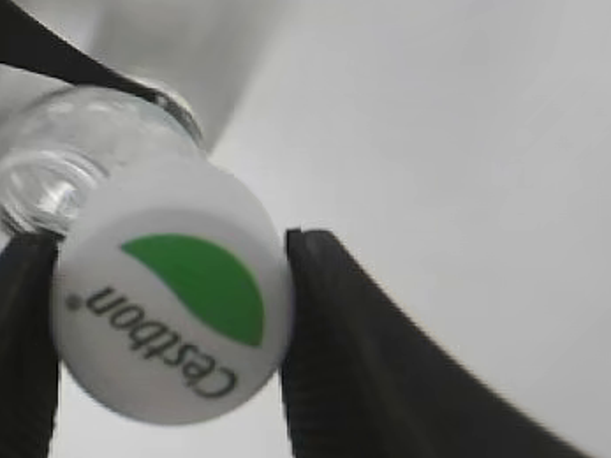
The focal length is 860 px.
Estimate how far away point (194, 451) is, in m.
0.357
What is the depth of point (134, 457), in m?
0.360
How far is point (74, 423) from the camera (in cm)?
36.0
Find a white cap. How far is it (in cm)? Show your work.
Pixel: (171, 284)
Opposite edges: (172, 159), (172, 423)
Size in pixels = 423 − 159 = 264 px
Actual size ≈ 3.4 cm
Depth = focal length × actual size ÷ size in pixels = 860 × 3.4 ÷ 264 = 11.1 cm
